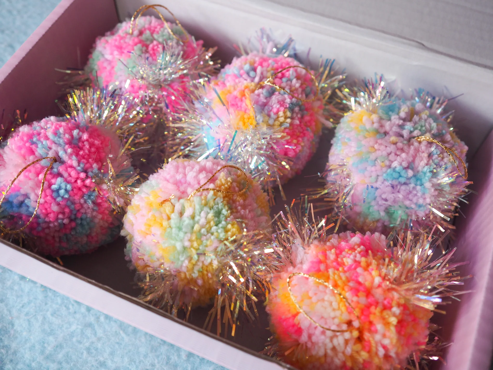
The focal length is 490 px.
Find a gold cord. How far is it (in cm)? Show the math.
Location: (215, 190)
Endpoints: (159, 203), (246, 176)
Apparent size = sqrt((246 - 159)^2 + (203 - 176)^2) = 91 px
Real size: about 4.1 cm
Depth = focal length * real size / apparent size = 490 * 4.1 / 91 = 22.1 cm
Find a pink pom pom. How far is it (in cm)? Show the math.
Location: (148, 62)
Endpoints: (89, 56), (209, 65)
Apparent size = sqrt((209 - 89)^2 + (65 - 56)^2) = 120 px
Real size: about 6.9 cm
Depth = focal length * real size / apparent size = 490 * 6.9 / 120 = 28.2 cm
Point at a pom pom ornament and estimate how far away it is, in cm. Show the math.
Location: (258, 114)
Endpoints: (169, 148), (342, 78)
Apparent size = sqrt((342 - 169)^2 + (148 - 78)^2) = 187 px
Real size: about 10.1 cm
Depth = focal length * real size / apparent size = 490 * 10.1 / 187 = 26.5 cm
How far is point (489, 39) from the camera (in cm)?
27.0
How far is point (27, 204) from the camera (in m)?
0.234
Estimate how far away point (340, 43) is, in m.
0.283
